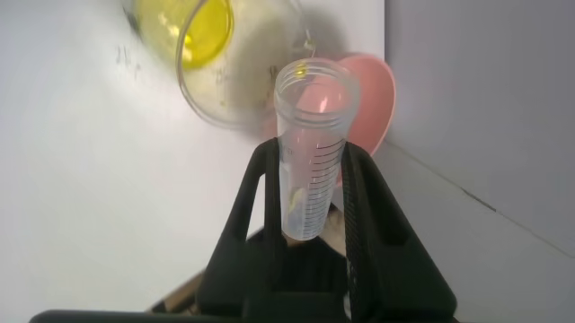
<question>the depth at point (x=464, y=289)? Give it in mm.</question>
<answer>495 millimeters</answer>
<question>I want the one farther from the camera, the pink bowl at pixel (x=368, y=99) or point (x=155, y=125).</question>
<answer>The pink bowl at pixel (x=368, y=99)</answer>
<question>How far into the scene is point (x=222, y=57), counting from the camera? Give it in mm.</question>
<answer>256 millimeters</answer>
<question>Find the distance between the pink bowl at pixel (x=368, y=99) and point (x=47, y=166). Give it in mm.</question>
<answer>304 millimeters</answer>
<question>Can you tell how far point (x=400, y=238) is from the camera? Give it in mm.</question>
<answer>82 millimeters</answer>
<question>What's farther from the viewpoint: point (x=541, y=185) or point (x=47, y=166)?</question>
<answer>Point (x=541, y=185)</answer>
